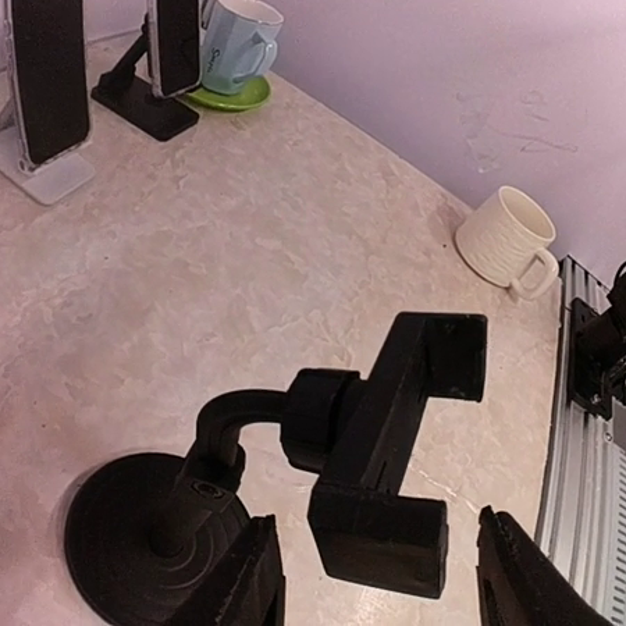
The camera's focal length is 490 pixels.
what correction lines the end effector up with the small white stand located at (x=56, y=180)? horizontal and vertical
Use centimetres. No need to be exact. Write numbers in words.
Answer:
Left: twenty-seven centimetres, up: two centimetres
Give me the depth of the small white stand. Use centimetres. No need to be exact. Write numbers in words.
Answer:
Thirty-five centimetres
